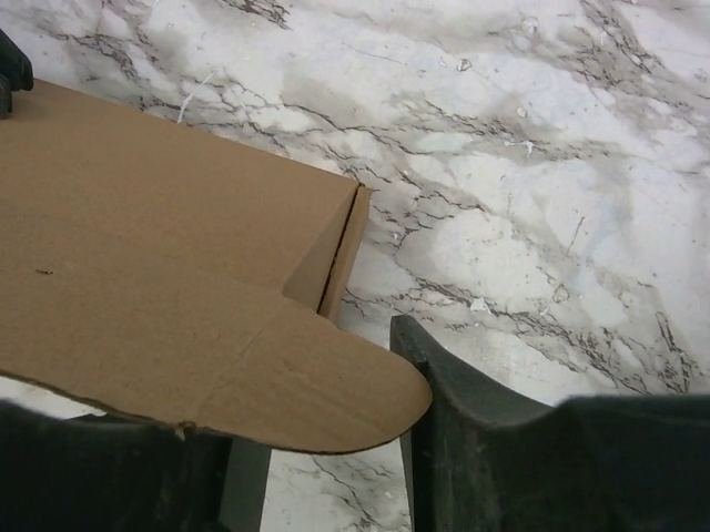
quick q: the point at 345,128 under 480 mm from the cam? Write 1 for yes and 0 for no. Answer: 1
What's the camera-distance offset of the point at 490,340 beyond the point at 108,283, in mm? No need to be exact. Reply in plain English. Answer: Something like 139 mm.
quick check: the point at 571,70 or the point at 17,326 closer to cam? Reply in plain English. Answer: Should be the point at 17,326.
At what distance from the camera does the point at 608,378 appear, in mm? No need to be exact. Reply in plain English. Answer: The camera is 222 mm from the point at 608,378.
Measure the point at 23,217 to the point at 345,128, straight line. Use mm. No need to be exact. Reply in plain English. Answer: The distance is about 171 mm.
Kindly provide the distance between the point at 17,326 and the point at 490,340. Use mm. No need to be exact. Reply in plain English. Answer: It comes to 200 mm.
